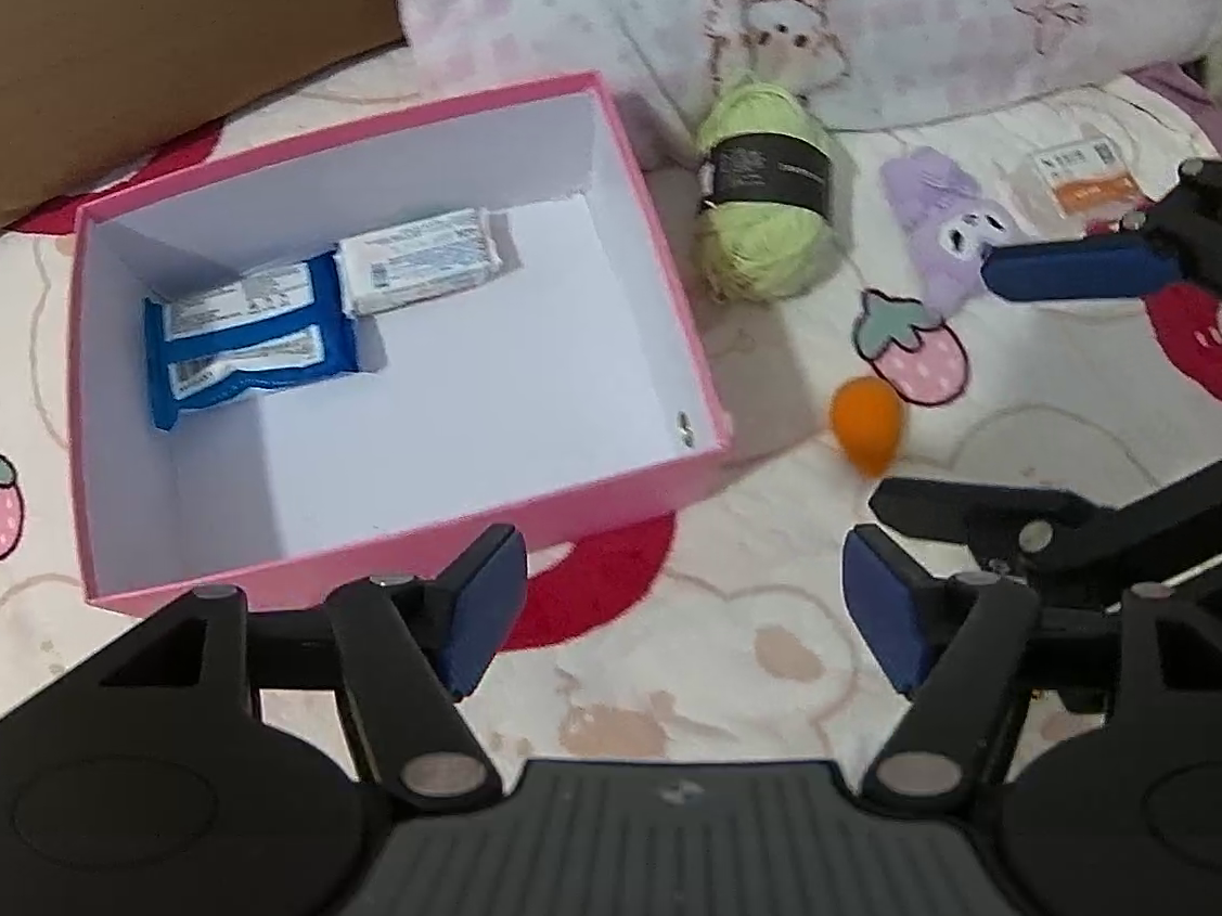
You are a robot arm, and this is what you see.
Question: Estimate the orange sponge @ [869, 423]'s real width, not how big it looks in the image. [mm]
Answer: About 43 millimeters

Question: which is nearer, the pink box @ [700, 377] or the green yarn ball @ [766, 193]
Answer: The pink box

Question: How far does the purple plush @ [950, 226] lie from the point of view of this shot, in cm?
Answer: About 47.1 centimeters

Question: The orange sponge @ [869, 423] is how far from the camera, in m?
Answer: About 0.421 meters

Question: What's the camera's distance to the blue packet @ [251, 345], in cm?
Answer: About 40.2 centimeters

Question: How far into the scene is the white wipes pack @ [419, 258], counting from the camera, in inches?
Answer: About 16.9 inches

